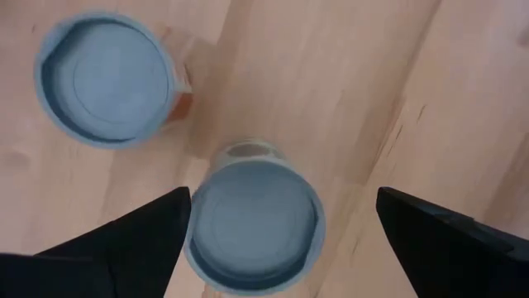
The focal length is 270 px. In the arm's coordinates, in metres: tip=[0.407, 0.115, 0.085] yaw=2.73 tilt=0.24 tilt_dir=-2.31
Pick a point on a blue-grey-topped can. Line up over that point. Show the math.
Blue-grey-topped can: pixel (252, 223)
Going straight down, the gripper lands at: (284, 188)
Error right in the picture ≈ -0.014 m
Error up in the picture ≈ -0.017 m
Picture right, in the arm's axes = (cos(yaw), sin(yaw)) = (cos(2.73), sin(2.73)) = (-0.916, 0.400)
Picture up, in the arm's axes = (-sin(yaw), cos(yaw)) = (-0.400, -0.916)
Move = error right × picture right + error up × picture up = -0.014 × (-0.916, 0.400) + (-0.017) × (-0.400, -0.916) = (0.020, 0.010) m
Goal = tip + move = (0.407, 0.115) + (0.020, 0.010) = (0.427, 0.125) m
Length of the move = √(0.020² + 0.010²) = 0.022 m
Lined up before the move (within 0.02 m)? 0.022 ≥ 0.02, so no
